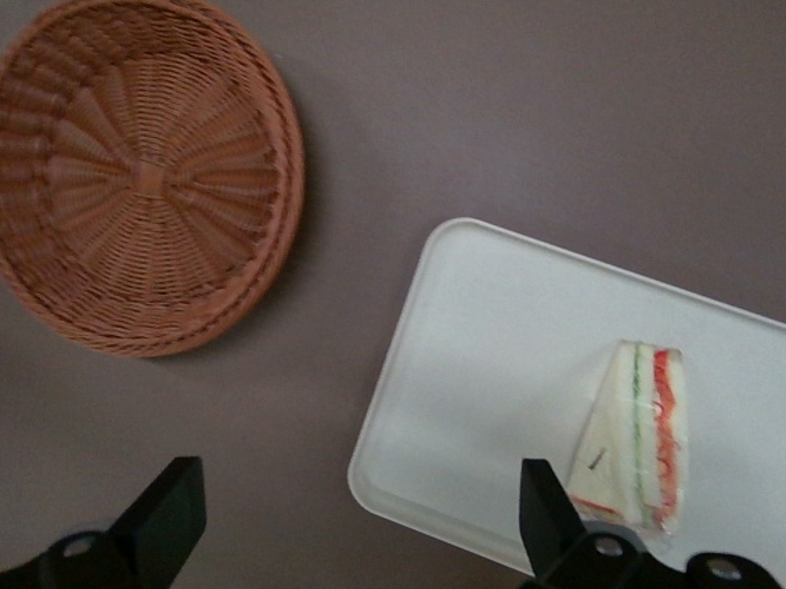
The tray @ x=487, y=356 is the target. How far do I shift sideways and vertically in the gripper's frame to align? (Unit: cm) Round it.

The in-plane displacement from the gripper axis to the tray @ x=487, y=356 amounts to 8 cm right and 5 cm down.

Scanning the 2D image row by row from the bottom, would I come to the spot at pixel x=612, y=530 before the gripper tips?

Yes.

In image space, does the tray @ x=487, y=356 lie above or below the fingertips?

In the frame, the tray @ x=487, y=356 is above the fingertips.

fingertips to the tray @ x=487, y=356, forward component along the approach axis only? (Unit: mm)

Depth-wise, along the approach, the tray @ x=487, y=356 lies in front of the fingers by 280 mm.

